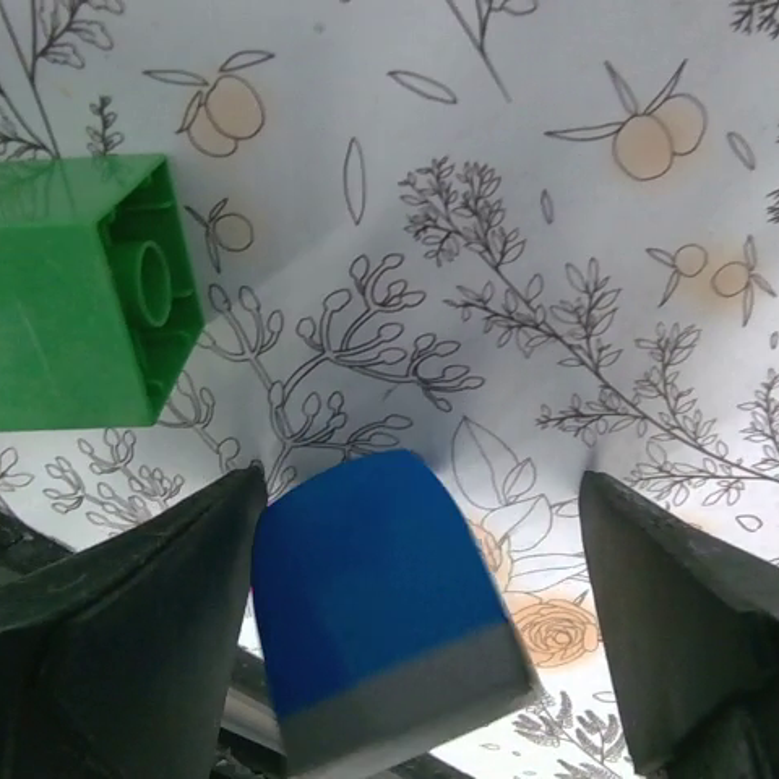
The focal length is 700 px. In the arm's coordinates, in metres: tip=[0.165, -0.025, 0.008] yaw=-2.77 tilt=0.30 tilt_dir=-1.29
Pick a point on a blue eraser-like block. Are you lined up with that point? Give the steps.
Blue eraser-like block: pixel (396, 664)
Going straight down, the gripper lands at: (416, 484)
Offset right in the image ~ -0.003 m
Offset up in the image ~ 0.002 m
Image right, in the arm's axes = (cos(yaw), sin(yaw)) = (cos(-2.77), sin(-2.77)) = (-0.932, -0.363)
Image up, in the arm's axes = (-sin(yaw), cos(yaw)) = (0.363, -0.932)
Move = offset right * image right + offset up * image up = -0.003 * (-0.932, -0.363) + 0.002 * (0.363, -0.932) = (0.004, -0.001) m
Goal = tip + move = (0.165, -0.025) + (0.004, -0.001) = (0.169, -0.026) m
Distance to move = sqrt(0.004**2 + (-0.001)**2) = 0.004 m
Lined up (within 0.02 m)? 0.004 < 0.02, so yes
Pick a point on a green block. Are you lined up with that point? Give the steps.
Green block: pixel (5, 276)
Going straight down, the gripper lands at: (416, 484)
Offset right in the image ~ -0.054 m
Offset up in the image ~ 0.061 m
Image right, in the arm's axes = (cos(yaw), sin(yaw)) = (cos(-2.77), sin(-2.77)) = (-0.932, -0.363)
Image up, in the arm's axes = (-sin(yaw), cos(yaw)) = (0.363, -0.932)
Move = offset right * image right + offset up * image up = -0.054 * (-0.932, -0.363) + 0.061 * (0.363, -0.932) = (0.072, -0.037) m
Goal = tip + move = (0.165, -0.025) + (0.072, -0.037) = (0.237, -0.062) m
Distance to move = sqrt(0.072**2 + (-0.037)**2) = 0.081 m
Lined up (within 0.02 m)? 0.081 >= 0.02, so no
